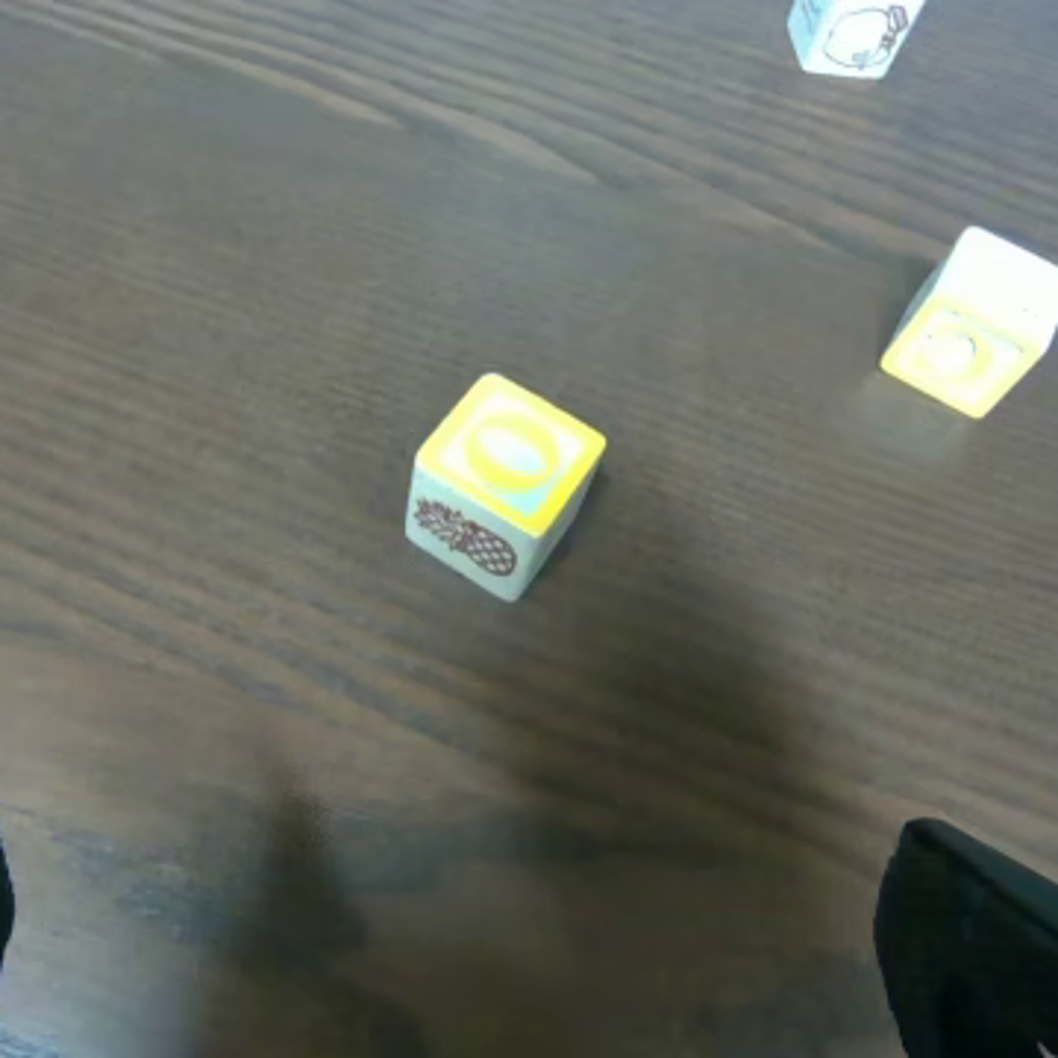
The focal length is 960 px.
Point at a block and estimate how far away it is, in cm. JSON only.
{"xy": [509, 454], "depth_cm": 19.2}
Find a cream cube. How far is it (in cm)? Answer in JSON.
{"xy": [862, 45], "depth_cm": 31.4}
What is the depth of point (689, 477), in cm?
23.2
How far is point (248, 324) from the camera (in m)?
0.241
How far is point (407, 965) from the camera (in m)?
0.171
